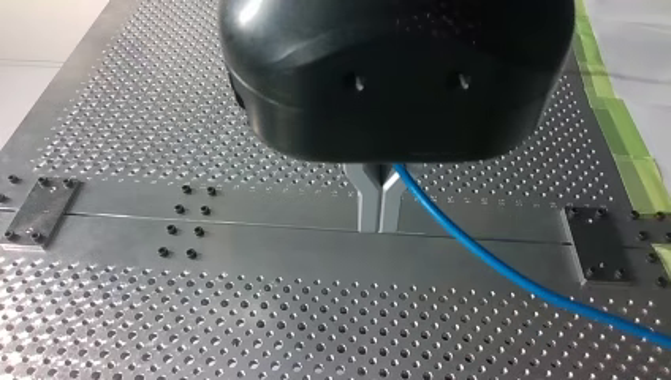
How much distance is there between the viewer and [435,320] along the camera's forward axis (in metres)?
0.478

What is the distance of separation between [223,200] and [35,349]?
0.781 ft

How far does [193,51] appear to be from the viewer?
0.771 meters

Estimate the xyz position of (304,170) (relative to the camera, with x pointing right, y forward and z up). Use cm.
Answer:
(-4.6, 60.9, 4.4)

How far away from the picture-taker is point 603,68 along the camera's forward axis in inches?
29.82

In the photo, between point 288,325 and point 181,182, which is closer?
point 288,325

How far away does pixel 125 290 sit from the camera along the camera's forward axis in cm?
49.6

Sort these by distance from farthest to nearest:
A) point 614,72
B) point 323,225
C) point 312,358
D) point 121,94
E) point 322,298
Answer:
point 614,72 → point 121,94 → point 323,225 → point 322,298 → point 312,358

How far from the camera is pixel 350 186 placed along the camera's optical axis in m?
0.594

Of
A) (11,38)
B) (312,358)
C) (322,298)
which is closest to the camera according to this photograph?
(312,358)

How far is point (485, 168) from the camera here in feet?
2.015

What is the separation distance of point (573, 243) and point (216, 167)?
434mm

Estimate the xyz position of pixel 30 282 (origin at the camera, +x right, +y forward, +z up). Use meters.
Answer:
(-0.321, 0.500, -0.080)

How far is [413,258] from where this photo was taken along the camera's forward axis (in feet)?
1.724

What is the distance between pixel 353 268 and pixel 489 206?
186 millimetres

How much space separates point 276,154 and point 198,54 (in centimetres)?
26.0

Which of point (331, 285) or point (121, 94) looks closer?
point (331, 285)

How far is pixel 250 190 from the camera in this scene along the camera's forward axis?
586 millimetres

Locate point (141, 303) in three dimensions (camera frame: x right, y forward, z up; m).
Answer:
(-0.201, 0.487, -0.099)

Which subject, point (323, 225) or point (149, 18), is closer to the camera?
point (323, 225)

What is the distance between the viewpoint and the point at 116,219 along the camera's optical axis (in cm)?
55.5

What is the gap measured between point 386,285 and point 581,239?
0.229 metres

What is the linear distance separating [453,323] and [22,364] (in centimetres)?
40.8
